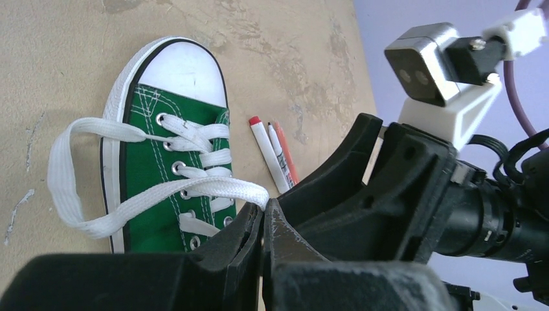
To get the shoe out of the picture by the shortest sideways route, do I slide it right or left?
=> left
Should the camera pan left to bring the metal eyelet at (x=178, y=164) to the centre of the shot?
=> yes
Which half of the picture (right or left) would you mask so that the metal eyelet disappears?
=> left
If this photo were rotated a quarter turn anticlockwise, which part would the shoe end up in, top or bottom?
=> bottom
